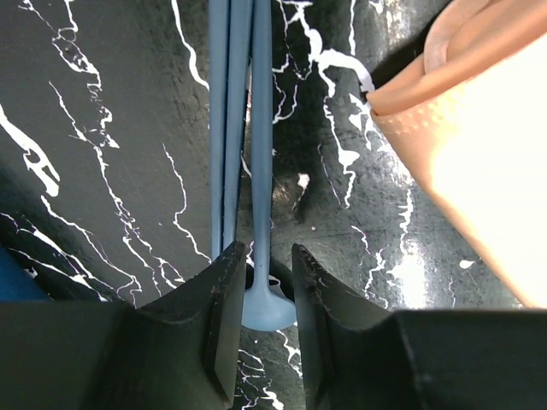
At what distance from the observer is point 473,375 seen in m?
0.030

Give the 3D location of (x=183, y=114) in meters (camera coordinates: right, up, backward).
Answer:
(-0.036, 0.037, -0.132)

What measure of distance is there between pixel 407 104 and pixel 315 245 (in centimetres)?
8.3

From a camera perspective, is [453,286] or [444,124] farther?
[453,286]

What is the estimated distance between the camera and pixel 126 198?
0.521ft

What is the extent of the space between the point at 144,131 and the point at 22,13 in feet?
0.180

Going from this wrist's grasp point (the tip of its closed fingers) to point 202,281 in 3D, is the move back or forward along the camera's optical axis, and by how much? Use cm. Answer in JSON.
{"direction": "back", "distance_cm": 5.3}

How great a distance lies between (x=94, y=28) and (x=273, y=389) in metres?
0.246

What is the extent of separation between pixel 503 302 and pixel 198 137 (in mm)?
174

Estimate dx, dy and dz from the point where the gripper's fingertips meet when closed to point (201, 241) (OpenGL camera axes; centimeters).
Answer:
(-3.5, 0.2, -2.0)

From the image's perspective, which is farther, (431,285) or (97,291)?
(97,291)

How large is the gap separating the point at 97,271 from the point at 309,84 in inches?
6.22

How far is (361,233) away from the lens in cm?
15.6

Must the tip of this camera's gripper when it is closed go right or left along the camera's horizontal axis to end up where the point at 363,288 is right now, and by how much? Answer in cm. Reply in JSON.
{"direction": "right", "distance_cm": 4.9}

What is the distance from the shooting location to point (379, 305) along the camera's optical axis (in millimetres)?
183

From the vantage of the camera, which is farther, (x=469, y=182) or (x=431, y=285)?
(x=431, y=285)

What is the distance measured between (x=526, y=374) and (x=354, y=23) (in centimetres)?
10.9

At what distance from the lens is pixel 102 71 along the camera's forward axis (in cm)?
12.6

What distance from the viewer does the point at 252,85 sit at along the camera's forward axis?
121mm

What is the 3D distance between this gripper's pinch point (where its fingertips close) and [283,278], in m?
0.036

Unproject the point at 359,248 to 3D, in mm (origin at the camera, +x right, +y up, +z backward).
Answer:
(41, -19, -161)

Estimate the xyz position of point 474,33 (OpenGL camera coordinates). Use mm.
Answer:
(55, 48, -91)

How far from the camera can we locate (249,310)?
17.9 centimetres

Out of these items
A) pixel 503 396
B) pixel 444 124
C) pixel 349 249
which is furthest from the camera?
pixel 349 249

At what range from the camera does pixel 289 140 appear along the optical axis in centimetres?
13.4

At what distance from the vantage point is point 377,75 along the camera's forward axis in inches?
4.59

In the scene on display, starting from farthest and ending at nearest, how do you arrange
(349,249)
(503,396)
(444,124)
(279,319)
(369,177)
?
(279,319)
(349,249)
(369,177)
(444,124)
(503,396)
